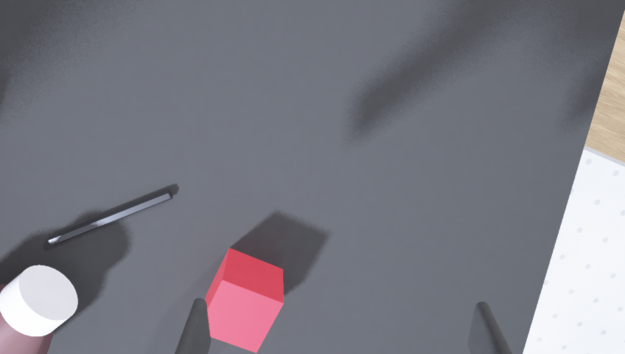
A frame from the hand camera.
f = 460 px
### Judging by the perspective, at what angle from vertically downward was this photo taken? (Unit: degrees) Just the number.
20

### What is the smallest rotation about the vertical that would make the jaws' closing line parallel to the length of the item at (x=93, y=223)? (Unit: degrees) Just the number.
22

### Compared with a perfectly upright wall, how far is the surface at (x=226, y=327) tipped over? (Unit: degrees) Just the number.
90

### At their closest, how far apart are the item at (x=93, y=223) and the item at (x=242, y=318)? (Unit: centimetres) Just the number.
4

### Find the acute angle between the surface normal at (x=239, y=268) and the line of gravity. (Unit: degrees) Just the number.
90

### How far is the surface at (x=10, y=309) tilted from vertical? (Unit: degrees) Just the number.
63

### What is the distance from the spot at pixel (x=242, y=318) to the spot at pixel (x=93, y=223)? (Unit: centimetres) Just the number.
9

